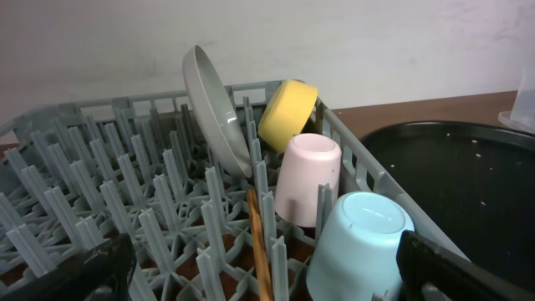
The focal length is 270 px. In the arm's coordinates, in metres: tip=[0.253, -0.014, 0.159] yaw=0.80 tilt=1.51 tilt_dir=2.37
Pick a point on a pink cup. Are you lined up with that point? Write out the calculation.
Pink cup: pixel (313, 155)
Going straight down, the gripper lands: below the picture
Gap right in the picture ≈ 0.041 m
Gap up in the picture ≈ 0.167 m
Picture right, in the arm's axes = (cos(yaw), sin(yaw)) = (cos(0.80), sin(0.80)) = (0.697, 0.717)
Picture up, in the arm's axes = (-sin(yaw), cos(yaw)) = (-0.717, 0.697)
Move = gap right · picture right + gap up · picture up = 0.041 · (0.697, 0.717) + 0.167 · (-0.717, 0.697) = (-0.091, 0.146) m
Goal = tip + move = (0.253, -0.014) + (-0.091, 0.146) = (0.162, 0.132) m
Length of the move = √((-0.091)² + 0.146²) = 0.172 m
Lined up (within 0.02 m)? 0.172 ≥ 0.02, so no
